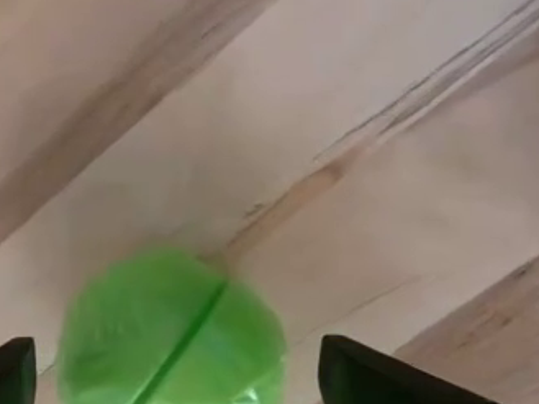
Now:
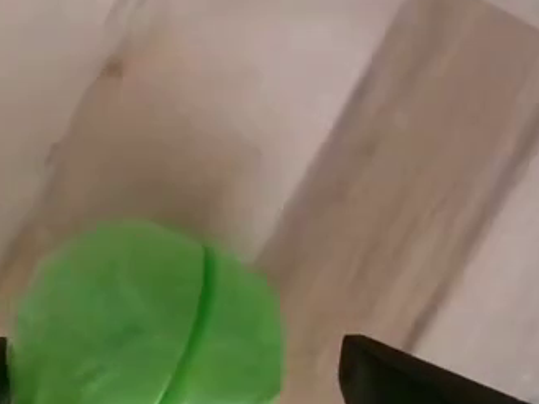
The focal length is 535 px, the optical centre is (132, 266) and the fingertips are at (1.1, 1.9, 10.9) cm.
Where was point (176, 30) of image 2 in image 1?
[396, 165]
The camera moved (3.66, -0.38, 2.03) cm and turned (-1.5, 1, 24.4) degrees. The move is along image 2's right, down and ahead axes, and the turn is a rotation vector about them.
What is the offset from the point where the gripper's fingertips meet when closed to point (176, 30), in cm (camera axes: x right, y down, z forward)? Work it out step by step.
Match in image 1: (396, 165)
Lens distortion: small
With the camera's turn undone = (396, 165) rotated by (1.5, -1, -24.4) degrees = (319, 53)
Disparity in x = 319 - 176 = 143 px
Pixels from centre = 319 - 132 = 187 px
Depth = (focal length * move right - pixels from centre * move ahead) / disparity = (535 * 3.66 - 187 * 2.03) / 143 = (1958.1 - 379.61) / 143 = 1578.49 / 143 = 11.0 cm
Right of the camera = (x - centre x) * depth / focal length = (176 - 132) * 11.0 / 535 = 0.9 cm
Down from the camera = (y - centre y) * depth / focal length = (30 - 266) * 11.0 / 535 = -4.9 cm
From the fingertips = (right, down, depth) - fingertips = (0.9, -4.9, 11.0) - (1.1, 1.9, 10.9) = (-0.2, -6.8, 0.1) cm
Between the fingers? no
